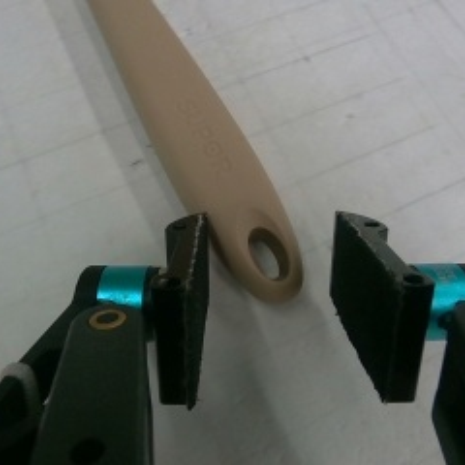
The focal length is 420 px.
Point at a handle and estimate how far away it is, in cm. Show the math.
Pixel: (216, 171)
Edges: (163, 164), (235, 123)
Apparent size = √((235 − 163)² + (164 − 123)²) = 83 px
Real size ≈ 2.0 cm
Depth = focal length × real size / apparent size = 420 × 2.0 / 83 = 10.1 cm
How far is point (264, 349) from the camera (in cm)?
10.8
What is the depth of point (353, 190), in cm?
12.3
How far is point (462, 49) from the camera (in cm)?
14.3
